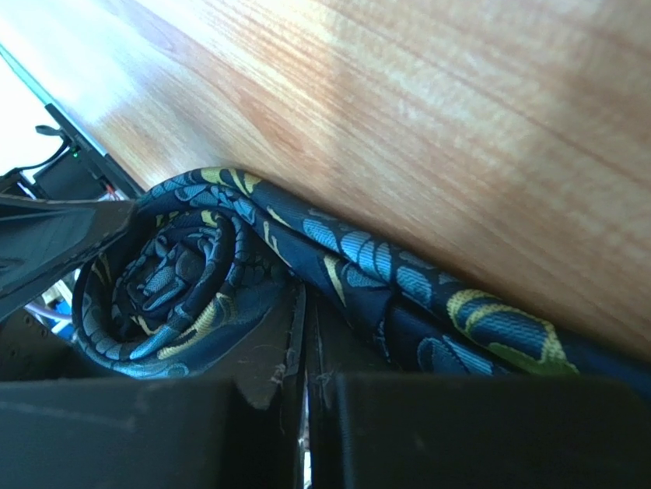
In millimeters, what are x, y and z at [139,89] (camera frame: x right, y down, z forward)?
(-62, -52, 165)

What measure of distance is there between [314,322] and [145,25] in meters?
0.08

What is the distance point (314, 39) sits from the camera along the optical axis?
0.209 feet

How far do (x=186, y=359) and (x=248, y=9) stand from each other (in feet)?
0.30

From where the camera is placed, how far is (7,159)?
764mm

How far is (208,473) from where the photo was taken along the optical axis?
32 millimetres

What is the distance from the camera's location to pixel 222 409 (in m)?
0.04

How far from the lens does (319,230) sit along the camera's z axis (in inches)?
4.10

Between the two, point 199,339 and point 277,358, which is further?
point 199,339

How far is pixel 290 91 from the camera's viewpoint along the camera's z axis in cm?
8.0

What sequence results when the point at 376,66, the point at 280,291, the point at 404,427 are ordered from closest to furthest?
1. the point at 404,427
2. the point at 376,66
3. the point at 280,291

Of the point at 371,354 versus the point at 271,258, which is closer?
the point at 371,354

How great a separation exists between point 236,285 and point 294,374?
0.186ft

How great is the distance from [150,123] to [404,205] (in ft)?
0.47

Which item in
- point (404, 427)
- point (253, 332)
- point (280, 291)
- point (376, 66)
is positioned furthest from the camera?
point (280, 291)

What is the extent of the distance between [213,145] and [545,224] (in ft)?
0.34

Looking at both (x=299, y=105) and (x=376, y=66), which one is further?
(x=299, y=105)

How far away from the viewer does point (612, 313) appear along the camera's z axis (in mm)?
56

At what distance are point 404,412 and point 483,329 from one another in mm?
44

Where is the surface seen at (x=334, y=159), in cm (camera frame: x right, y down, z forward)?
(0.1, -1.4, 8.5)

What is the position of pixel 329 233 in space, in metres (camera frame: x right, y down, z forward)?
(0.001, -0.002, 0.101)

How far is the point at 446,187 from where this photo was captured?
0.07 m

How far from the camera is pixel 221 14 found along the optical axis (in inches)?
3.11
